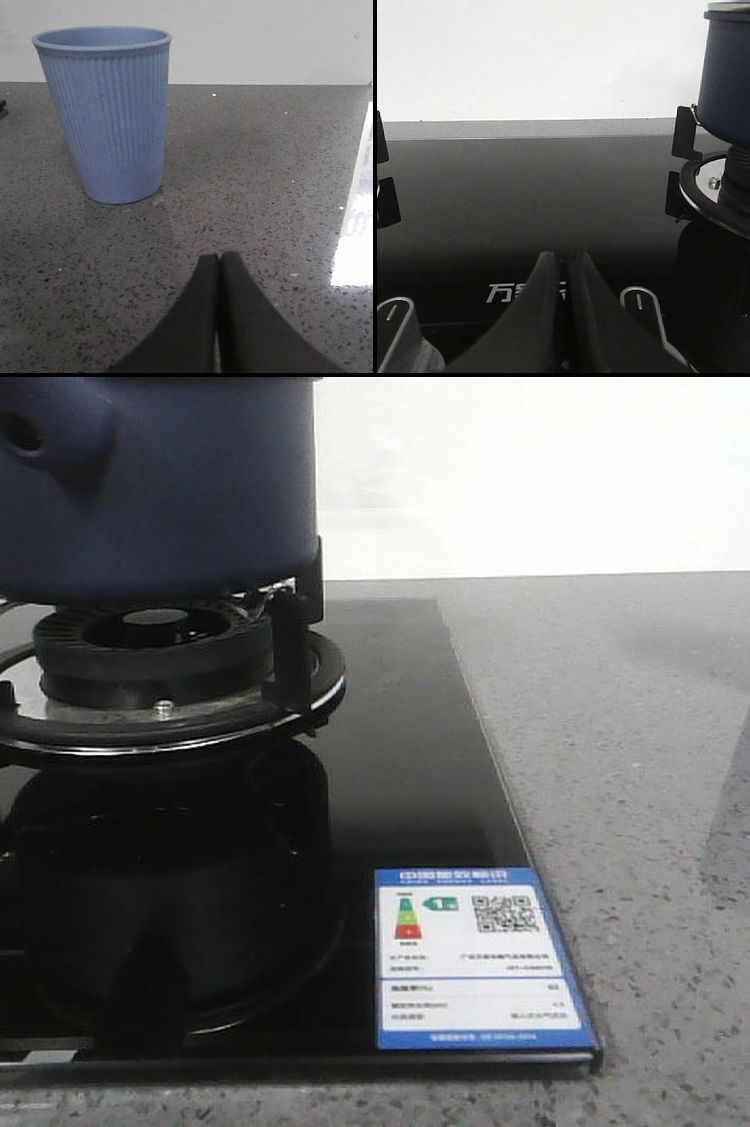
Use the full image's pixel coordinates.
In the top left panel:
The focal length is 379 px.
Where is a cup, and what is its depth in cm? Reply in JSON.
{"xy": [108, 117], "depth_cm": 22.0}
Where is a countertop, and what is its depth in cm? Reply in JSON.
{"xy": [267, 178], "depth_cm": 30.7}
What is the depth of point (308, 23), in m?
0.51
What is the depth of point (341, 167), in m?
0.33
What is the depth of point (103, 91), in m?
0.21
